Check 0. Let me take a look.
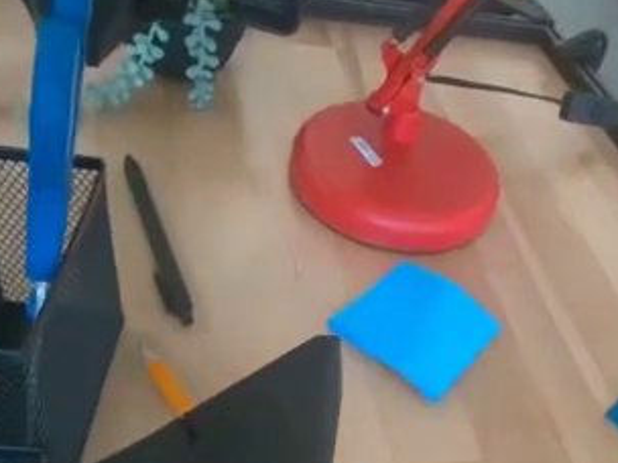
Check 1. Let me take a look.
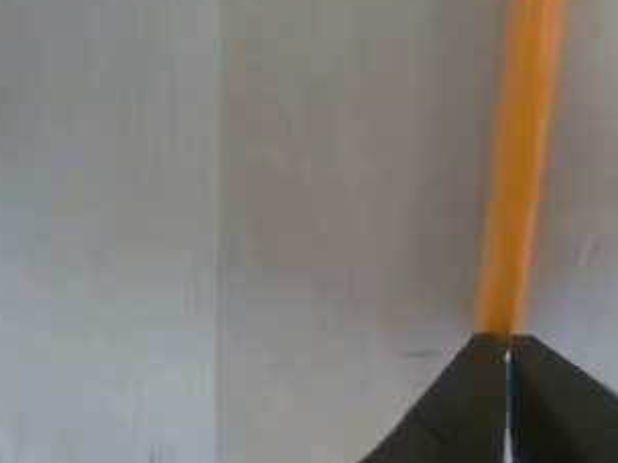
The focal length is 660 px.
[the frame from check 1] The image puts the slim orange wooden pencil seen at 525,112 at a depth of 0.10 meters.
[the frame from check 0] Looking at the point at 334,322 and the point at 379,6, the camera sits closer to the point at 334,322.
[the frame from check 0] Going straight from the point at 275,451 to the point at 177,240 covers 0.34 meters.
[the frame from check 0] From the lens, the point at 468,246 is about 0.44 meters away.
